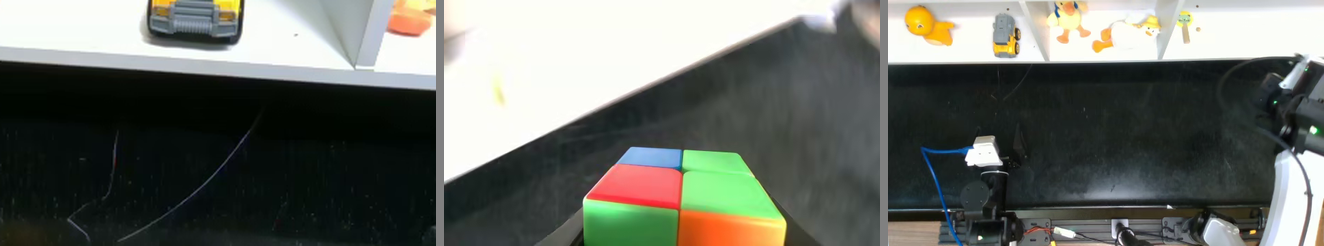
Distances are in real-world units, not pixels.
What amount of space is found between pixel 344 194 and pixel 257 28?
0.445 feet

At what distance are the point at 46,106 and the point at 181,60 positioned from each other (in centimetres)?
16.1

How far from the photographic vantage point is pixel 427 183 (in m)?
0.364

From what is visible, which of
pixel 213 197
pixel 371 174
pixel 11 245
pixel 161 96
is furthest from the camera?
pixel 161 96

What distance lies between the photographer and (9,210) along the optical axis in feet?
0.963

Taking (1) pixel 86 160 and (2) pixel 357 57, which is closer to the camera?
(2) pixel 357 57

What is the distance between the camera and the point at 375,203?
33.9cm

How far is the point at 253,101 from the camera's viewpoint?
1.419 feet

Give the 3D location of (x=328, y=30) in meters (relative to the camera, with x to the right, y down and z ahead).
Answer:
(0.080, -0.069, 0.346)

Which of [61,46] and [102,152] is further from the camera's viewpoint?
[102,152]

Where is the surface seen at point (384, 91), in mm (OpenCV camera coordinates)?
(163, -32, 471)

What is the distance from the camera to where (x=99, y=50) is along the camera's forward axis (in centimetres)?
29.3

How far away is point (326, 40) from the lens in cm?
33.3

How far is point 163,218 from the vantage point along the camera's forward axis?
0.997ft

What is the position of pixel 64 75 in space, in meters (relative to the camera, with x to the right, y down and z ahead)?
(-0.151, -0.046, 0.434)

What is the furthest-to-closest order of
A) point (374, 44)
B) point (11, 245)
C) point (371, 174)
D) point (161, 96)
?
point (161, 96), point (371, 174), point (374, 44), point (11, 245)

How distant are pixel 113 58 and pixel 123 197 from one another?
9.6cm

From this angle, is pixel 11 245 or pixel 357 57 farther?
pixel 357 57

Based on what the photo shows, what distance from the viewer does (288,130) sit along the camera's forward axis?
40.0 cm

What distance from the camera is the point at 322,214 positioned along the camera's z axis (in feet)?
1.061

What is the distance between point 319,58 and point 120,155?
0.162 meters

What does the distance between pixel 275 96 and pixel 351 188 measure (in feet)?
0.412

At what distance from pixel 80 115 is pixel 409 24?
0.886 feet
